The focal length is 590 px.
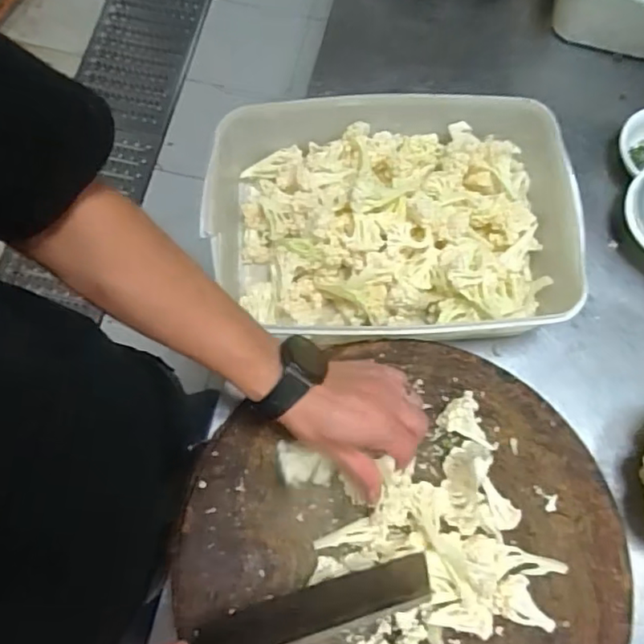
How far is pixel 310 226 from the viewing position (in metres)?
0.662

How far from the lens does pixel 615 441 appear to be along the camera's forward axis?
0.686 m

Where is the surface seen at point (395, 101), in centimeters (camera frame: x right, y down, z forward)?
(8.4, -25.2, 67.7)

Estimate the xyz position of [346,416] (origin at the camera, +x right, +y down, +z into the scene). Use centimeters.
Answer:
(2.0, 7.7, 48.2)

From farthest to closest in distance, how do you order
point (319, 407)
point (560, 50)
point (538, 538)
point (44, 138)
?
point (560, 50)
point (538, 538)
point (319, 407)
point (44, 138)

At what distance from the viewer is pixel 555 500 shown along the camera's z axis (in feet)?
1.871

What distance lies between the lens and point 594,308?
0.725 m

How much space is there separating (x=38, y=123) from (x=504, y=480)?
0.493 metres

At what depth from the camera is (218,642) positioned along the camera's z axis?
0.431 m

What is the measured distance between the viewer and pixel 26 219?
1.262 ft

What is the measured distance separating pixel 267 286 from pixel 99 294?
0.277 meters

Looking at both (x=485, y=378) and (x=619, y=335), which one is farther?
(x=619, y=335)

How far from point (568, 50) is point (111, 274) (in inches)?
28.63

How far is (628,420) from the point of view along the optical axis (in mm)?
693

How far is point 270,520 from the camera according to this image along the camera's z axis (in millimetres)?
558

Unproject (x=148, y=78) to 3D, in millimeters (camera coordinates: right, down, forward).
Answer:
(-493, -694, 1689)

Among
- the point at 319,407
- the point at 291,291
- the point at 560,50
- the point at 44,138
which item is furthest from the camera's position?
the point at 560,50

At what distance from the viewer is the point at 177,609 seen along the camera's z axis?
1.821 ft

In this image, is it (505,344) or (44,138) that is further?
(505,344)

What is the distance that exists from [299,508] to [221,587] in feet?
0.329

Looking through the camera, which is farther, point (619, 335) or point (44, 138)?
point (619, 335)

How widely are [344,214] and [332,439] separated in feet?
0.941

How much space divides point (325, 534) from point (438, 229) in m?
0.347
